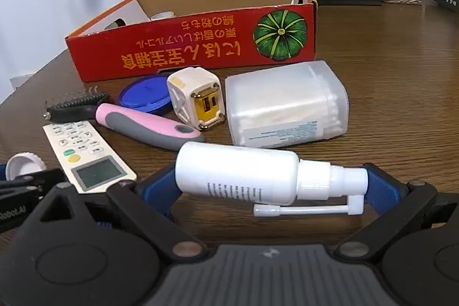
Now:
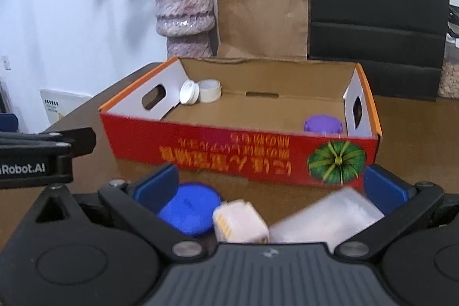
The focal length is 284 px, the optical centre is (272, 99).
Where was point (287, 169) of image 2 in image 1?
[236, 49]
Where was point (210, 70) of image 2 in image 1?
[164, 2]
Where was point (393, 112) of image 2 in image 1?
[340, 14]
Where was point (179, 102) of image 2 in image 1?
hidden
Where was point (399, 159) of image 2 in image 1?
[346, 41]
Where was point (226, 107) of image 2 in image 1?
hidden
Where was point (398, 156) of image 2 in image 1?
[345, 40]
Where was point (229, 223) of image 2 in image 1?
[182, 79]
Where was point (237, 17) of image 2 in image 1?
out of view
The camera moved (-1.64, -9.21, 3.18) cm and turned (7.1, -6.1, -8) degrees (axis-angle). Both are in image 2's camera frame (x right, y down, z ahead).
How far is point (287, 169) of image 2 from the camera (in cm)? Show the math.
Match in image 1: (236, 49)
Lens distortion: small
Corrected for the turn = (236, 49) rotated by (-7.1, 6.1, 8) degrees = (271, 82)
Shift in y = 82 − 169 = -87 px
Pixels from centre = 82 − 99 = -17 px
Depth = (focal length × move down − pixels from centre × move ahead) ÷ shift = (284 × (-9.21) − (-17) × 3.18) ÷ (-87) = (-2615.64 − (-54.06)) ÷ (-87) = -2561.58 ÷ (-87) = 29.4 cm
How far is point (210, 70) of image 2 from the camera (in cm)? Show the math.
Match in image 1: (164, 2)
Lens distortion: too large to triangulate
Estimated depth ≈ 50.5 cm
